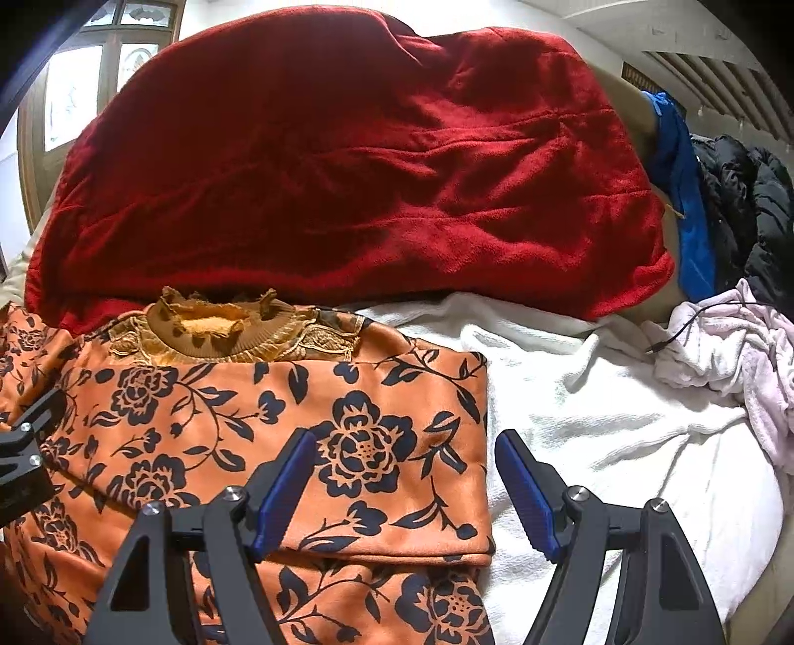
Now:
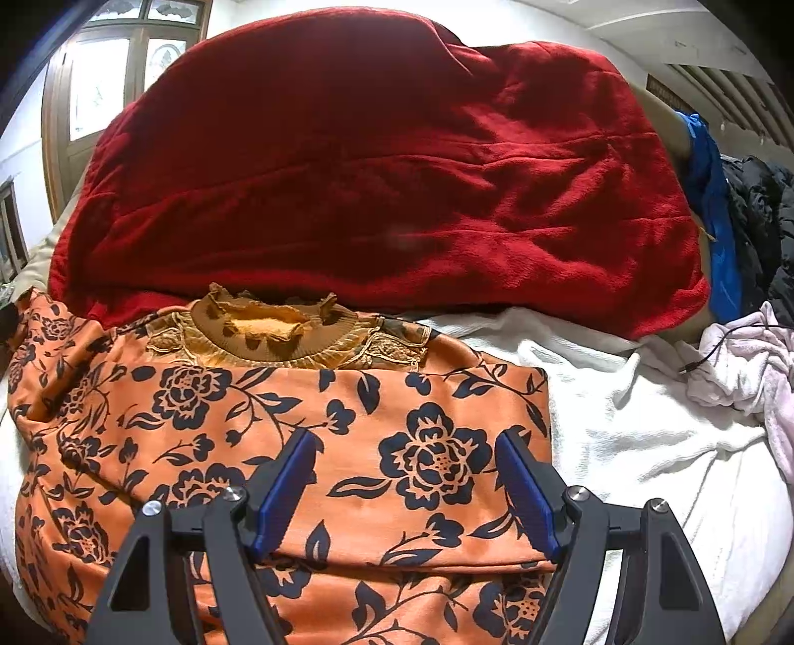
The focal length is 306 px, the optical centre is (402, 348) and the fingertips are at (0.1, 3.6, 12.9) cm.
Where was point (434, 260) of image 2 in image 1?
[375, 249]
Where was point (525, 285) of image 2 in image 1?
[467, 269]
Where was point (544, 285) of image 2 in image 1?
[488, 268]
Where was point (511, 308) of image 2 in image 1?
[455, 294]
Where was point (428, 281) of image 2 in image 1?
[370, 271]
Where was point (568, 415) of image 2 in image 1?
[508, 400]
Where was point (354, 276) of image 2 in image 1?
[300, 269]
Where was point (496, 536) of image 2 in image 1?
[420, 526]
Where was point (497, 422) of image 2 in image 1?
[424, 409]
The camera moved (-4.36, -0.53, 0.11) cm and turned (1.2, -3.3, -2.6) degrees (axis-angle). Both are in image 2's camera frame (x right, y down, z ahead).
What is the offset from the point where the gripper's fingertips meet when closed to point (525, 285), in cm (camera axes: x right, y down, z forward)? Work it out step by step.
Same point in image 1: (467, 269)
Lens distortion: too large to triangulate
Depth by eye: about 30.9 cm
Right of the camera: about 13.4 cm
Down from the camera: about -6.9 cm
From the fingertips = (right, down, depth) - fingertips = (13.4, -6.9, 30.9) - (0.1, 3.6, 12.9) = (13.3, -10.5, 18.0) cm
If I closed now, would that point be between the fingertips? no
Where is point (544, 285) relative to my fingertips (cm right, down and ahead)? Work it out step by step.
Same point in image 1: (488, 268)
Lens distortion: too large to triangulate
Depth by eye: about 30.8 cm
Right of the camera: about 15.8 cm
Down from the camera: about -7.1 cm
From the fingertips = (right, down, depth) - fingertips = (15.8, -7.1, 30.8) - (0.1, 3.6, 12.9) = (15.7, -10.7, 17.9) cm
If I closed now, would that point be between the fingertips? no
